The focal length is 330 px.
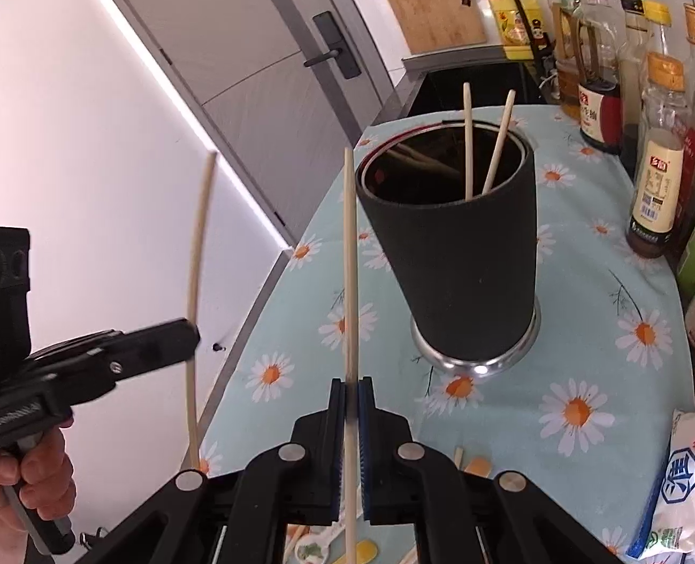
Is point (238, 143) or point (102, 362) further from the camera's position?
point (238, 143)

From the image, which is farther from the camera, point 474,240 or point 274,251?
point 274,251

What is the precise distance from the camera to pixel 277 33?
0.950 m

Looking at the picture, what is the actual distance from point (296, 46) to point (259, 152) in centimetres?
58.9

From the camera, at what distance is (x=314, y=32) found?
92.5cm

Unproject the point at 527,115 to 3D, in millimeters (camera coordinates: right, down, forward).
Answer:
(325, -312, 477)

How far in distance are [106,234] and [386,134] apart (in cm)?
116.2

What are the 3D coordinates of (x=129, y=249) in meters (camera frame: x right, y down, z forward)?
(-0.924, -0.155, 1.169)

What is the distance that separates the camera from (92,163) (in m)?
0.980

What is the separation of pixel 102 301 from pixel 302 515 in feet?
4.611

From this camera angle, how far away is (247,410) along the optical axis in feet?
1.037

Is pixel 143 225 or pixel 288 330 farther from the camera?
pixel 143 225

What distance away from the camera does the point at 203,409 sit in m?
1.460

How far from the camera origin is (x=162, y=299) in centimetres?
132.0

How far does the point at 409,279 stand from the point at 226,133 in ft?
5.033

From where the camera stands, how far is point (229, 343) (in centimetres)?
165.5

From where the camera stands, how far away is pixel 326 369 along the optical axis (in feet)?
1.026
